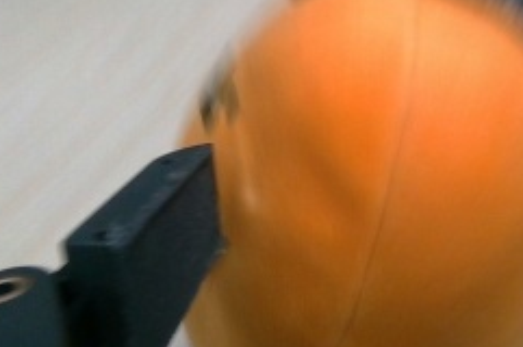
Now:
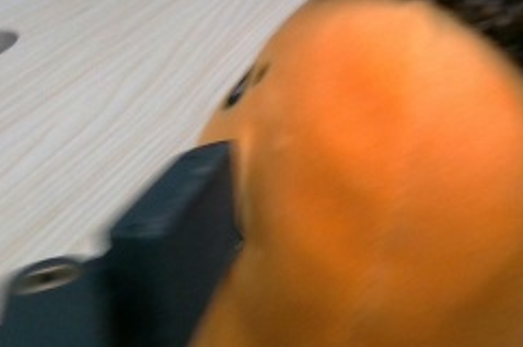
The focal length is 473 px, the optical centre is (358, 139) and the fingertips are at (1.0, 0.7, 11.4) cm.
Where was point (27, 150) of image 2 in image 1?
out of view
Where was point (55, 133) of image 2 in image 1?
[17, 109]
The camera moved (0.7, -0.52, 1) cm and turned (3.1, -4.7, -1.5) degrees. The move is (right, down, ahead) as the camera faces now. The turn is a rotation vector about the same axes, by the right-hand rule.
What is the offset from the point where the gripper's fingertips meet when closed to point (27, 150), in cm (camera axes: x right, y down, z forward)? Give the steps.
Same point in image 1: out of view, so can't triangulate
Depth by eye ~ 27.2 cm
Right of the camera ~ -19.3 cm
Down from the camera ~ 0.7 cm
Offset = (right, down, depth) - fingertips = (-19.3, 0.7, 27.2) - (1.0, 0.7, 11.4) = (-20.3, 0.0, 15.8) cm
Between the fingers? no
